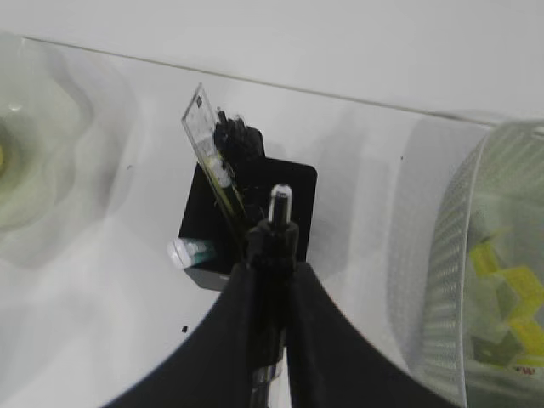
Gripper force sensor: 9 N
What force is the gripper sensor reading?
The gripper force sensor reads 9 N.
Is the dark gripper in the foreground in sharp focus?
No, it's blurry.
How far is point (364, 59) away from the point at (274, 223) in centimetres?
33.5
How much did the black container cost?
Can't tell from the photo.
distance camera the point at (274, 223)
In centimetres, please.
11.7
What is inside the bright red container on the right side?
The container on the right isn't red but a pale whitish colour, and it has yellow pieces in it.
